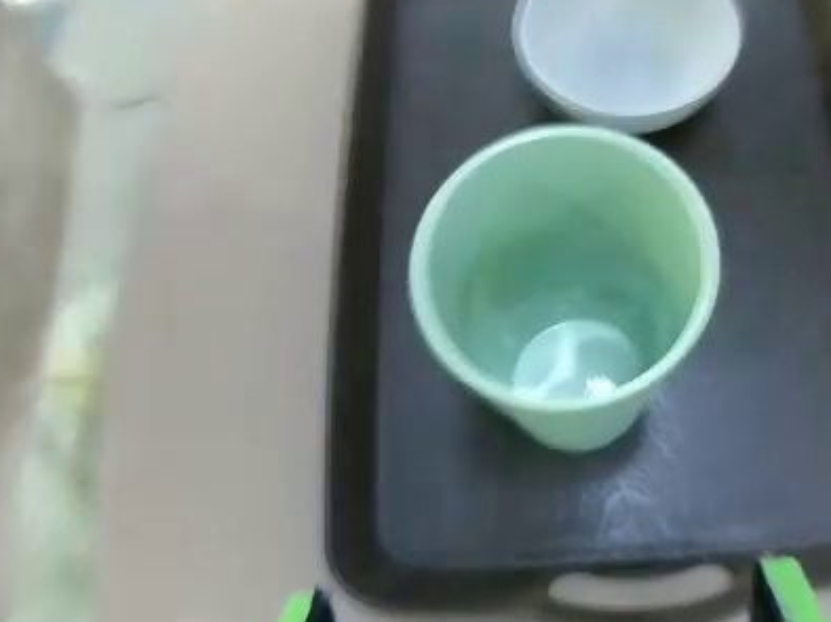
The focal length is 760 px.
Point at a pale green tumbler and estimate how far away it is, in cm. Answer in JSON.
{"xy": [564, 277], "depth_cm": 32.4}
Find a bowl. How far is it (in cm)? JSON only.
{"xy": [625, 34], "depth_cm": 42.2}
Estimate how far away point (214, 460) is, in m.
0.38
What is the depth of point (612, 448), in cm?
35.7
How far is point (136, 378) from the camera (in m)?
0.40
